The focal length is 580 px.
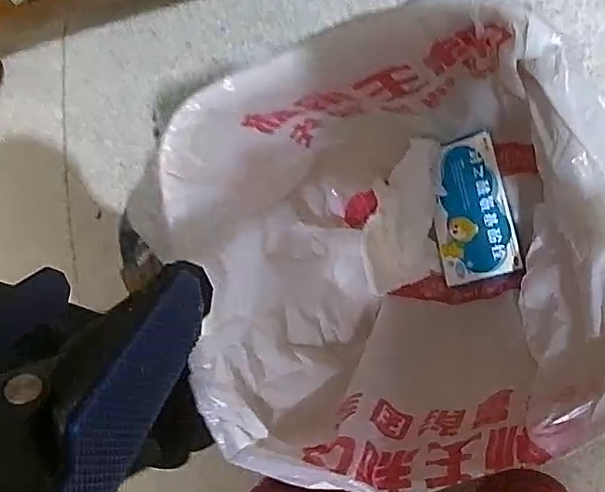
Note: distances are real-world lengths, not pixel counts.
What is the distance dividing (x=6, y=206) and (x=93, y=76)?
0.249 meters

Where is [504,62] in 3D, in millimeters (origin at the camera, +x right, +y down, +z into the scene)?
(96, -87, 252)

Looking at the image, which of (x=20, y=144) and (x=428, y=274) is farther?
(x=20, y=144)

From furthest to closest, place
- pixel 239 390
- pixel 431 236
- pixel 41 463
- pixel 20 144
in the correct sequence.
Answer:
pixel 20 144 → pixel 431 236 → pixel 239 390 → pixel 41 463

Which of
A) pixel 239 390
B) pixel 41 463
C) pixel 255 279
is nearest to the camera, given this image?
pixel 41 463

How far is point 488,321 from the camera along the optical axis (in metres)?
0.378

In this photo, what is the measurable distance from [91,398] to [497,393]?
0.256m

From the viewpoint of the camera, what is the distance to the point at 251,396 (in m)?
0.322

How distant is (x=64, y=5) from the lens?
0.435 meters

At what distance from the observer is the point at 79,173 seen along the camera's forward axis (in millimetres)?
659

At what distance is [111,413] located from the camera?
89mm

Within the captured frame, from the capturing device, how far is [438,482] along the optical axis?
0.261 meters

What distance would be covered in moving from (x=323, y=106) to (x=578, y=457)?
377 millimetres

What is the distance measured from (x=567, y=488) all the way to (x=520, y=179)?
29.3 centimetres

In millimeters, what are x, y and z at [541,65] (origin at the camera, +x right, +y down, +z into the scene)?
(101, -76, 221)

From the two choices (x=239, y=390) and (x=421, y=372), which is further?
(x=421, y=372)

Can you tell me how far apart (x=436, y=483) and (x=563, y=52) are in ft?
0.691

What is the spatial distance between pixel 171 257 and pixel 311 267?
4.96 inches

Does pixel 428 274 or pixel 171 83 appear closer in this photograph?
pixel 428 274

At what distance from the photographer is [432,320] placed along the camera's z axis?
16.12 inches

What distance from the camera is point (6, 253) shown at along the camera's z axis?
2.459 feet

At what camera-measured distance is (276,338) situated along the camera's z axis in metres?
0.355

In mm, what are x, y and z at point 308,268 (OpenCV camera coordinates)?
(4, 16, 403)
